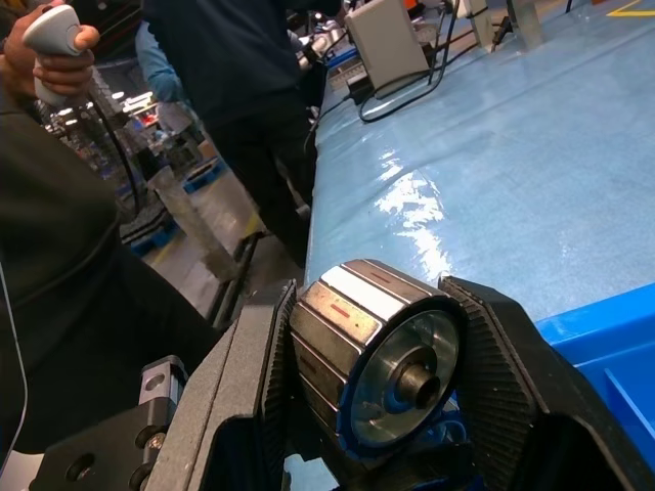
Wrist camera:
Prompt: Which direction, right or left, would a robot push the metal roller seen at column 376, row 335 to get it to the controller seen at column 53, row 31?
Response: left

Prompt: with the controller seen at column 53, row 31 as reference, is the metal roller seen at column 376, row 335 up or down in the image
Response: down

Prompt: is the metal roller seen at column 376, row 335 less than 2 cm across
Yes or no?
Response: no

